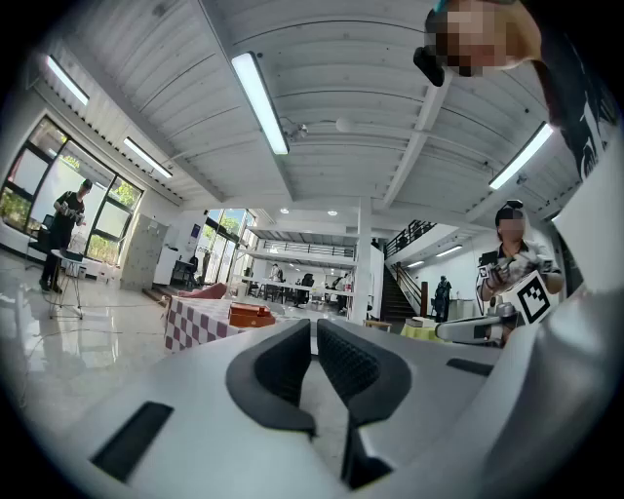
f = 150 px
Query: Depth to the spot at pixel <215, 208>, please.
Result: Approximately 3.410 m
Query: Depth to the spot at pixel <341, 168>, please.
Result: Approximately 2.162 m
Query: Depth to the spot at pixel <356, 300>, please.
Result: Approximately 2.243 m
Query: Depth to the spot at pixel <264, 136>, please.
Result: Approximately 1.551 m
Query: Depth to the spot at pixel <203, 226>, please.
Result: Approximately 4.568 m
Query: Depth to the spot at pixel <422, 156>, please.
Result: Approximately 1.584 m
